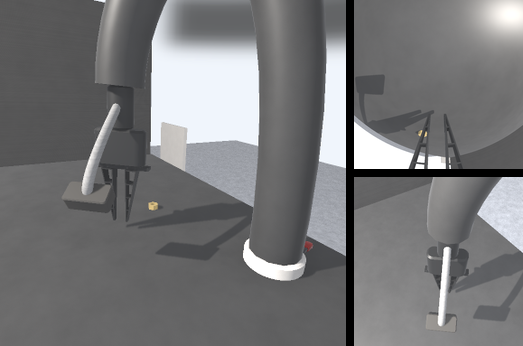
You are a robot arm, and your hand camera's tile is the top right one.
<question>Where along the depth axis is the nut @ (x=420, y=132), counting from the camera?</question>
<answer>The nut @ (x=420, y=132) sits about 180 millimeters away.</answer>
<question>Quick one: depth of point (x=442, y=135)?</question>
<answer>202 millimeters.</answer>
<question>How far does point (x=504, y=103) lie from the point of view of this shot?</question>
<answer>The depth is 144 millimeters.</answer>
<question>how far is the nut @ (x=420, y=132) from point (x=504, y=103) in real life</question>
<answer>Around 211 millimeters.</answer>
<question>Is the separation between point (x=479, y=88) and the camera under 60 millimeters?</question>
<answer>no</answer>
<question>Order point (x=460, y=104) and point (x=408, y=81) by distance to the camera: which is closest?</question>
<answer>Point (x=408, y=81) sits closer.</answer>
<question>How far does point (x=406, y=38) lie from the point of view of this shot?</question>
<answer>82 millimeters from the camera.</answer>
